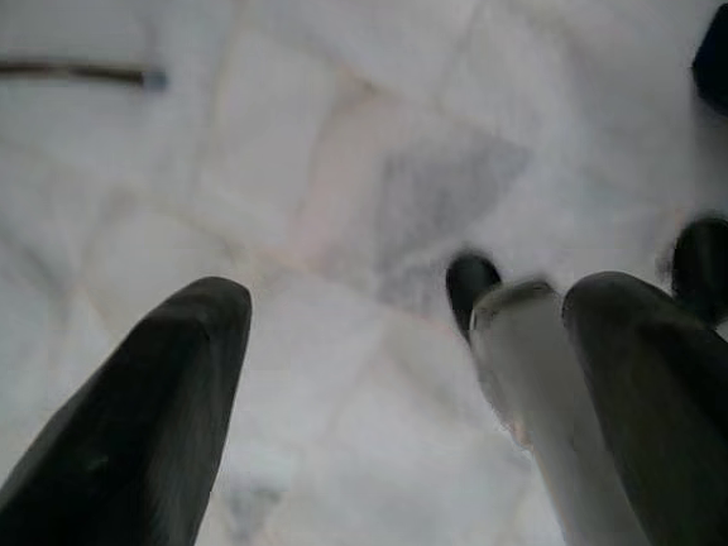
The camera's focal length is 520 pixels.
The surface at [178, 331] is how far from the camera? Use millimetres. roughly 73mm
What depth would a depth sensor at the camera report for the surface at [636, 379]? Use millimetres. roughly 76mm
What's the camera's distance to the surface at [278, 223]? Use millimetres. roughly 663mm
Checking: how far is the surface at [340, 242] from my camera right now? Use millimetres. roughly 654mm
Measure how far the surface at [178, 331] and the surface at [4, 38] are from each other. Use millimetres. roughly 1000mm
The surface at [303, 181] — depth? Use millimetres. roughly 654mm
